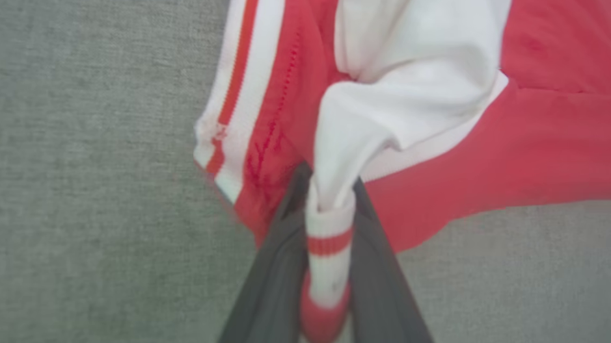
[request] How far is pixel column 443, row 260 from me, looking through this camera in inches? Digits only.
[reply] 6.4
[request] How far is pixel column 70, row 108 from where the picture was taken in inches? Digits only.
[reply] 4.9
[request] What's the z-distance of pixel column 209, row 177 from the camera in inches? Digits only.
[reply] 5.1
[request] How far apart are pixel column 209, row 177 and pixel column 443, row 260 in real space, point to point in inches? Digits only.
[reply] 4.8
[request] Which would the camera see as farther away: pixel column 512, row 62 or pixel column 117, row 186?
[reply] pixel column 512, row 62
